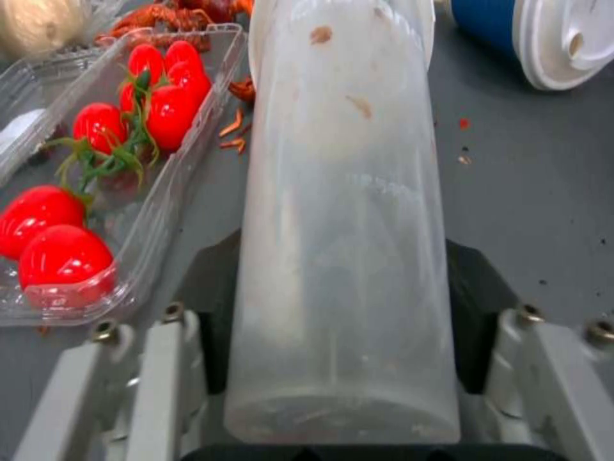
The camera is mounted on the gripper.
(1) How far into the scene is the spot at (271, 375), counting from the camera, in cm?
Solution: It's about 7.3 cm away.
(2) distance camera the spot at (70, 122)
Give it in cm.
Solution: Looks like 20.6 cm.
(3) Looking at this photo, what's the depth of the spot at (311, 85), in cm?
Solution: Roughly 9.2 cm from the viewpoint.
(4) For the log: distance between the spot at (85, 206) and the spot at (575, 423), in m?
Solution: About 0.189 m apart.
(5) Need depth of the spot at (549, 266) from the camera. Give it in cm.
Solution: Its depth is about 13.7 cm.
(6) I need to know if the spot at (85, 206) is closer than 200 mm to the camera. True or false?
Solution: True.
